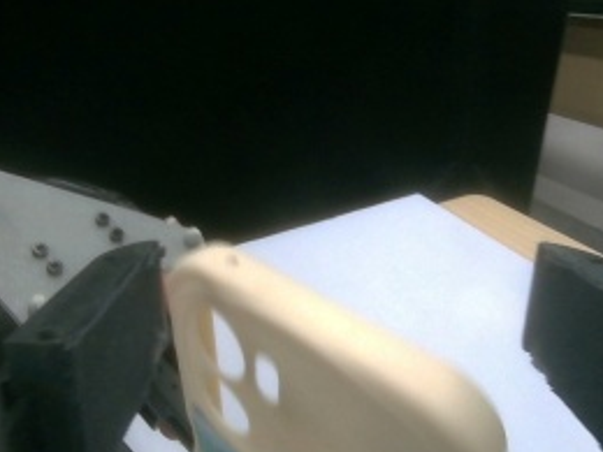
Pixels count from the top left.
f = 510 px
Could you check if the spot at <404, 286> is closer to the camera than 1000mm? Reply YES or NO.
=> YES
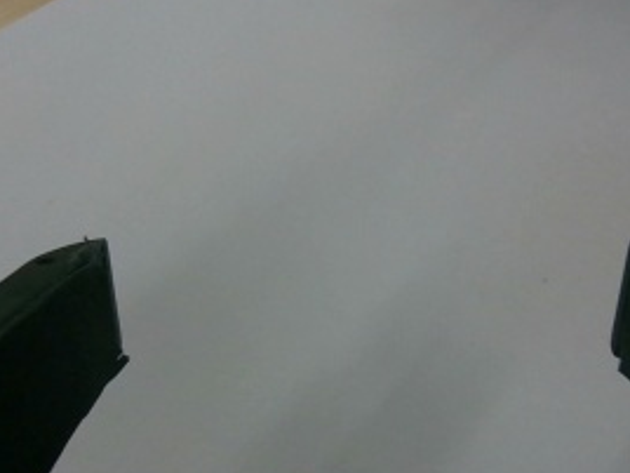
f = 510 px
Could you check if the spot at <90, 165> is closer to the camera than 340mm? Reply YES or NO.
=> YES
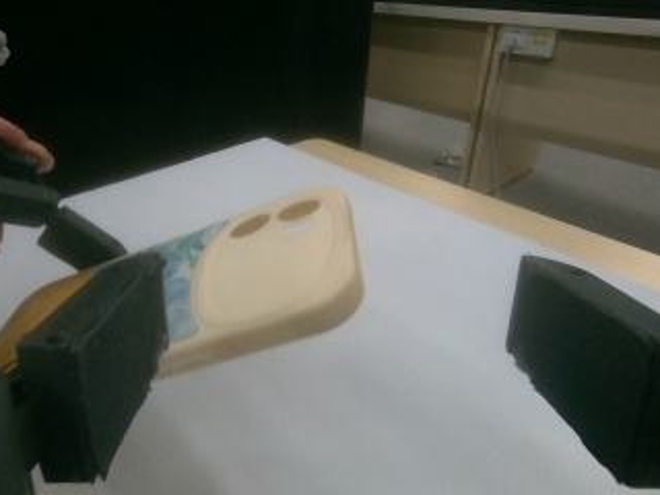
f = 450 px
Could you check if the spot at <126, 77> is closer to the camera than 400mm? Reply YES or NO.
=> NO
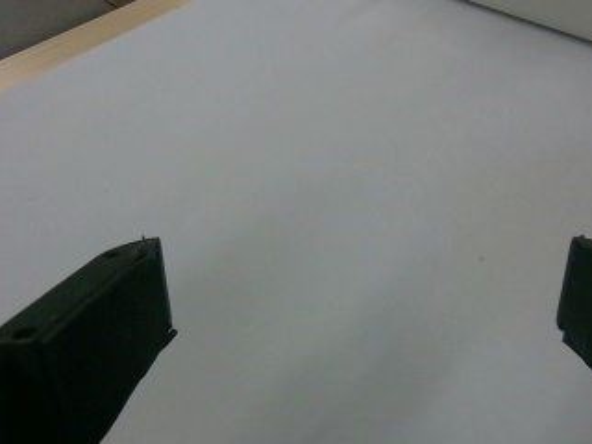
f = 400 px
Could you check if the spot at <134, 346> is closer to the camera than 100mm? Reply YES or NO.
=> YES
